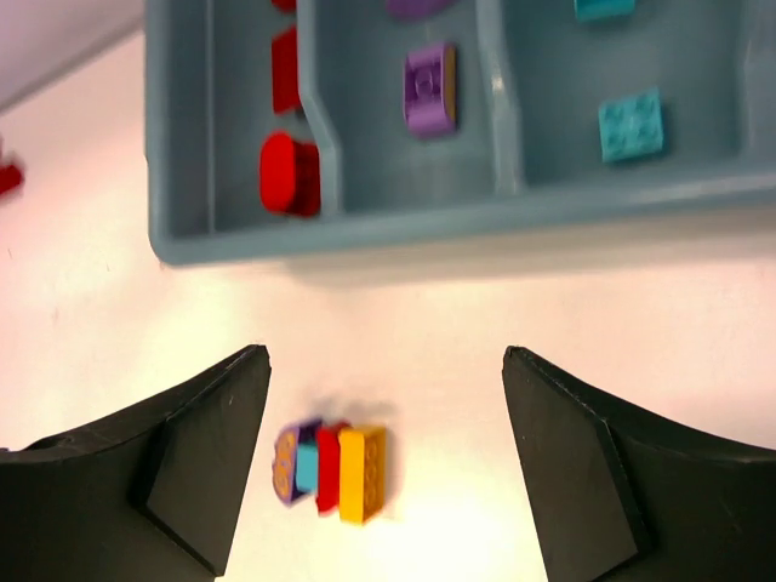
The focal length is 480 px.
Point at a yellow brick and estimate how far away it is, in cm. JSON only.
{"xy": [361, 443], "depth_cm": 33.3}
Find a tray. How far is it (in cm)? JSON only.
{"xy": [540, 69], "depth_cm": 30.3}
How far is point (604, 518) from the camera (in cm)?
7.8
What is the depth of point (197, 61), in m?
0.374
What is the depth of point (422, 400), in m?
0.347
